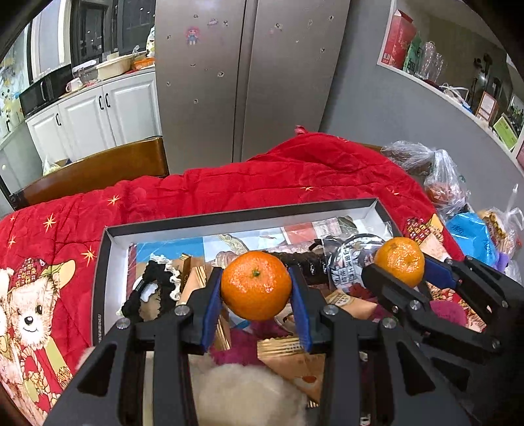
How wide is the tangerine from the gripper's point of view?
Around 3.6 cm

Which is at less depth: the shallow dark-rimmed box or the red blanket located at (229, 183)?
The shallow dark-rimmed box

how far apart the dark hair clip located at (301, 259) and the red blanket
Around 14.8 cm

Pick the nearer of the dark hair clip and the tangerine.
The tangerine

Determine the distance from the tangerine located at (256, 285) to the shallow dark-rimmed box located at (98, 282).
Around 13.8 cm

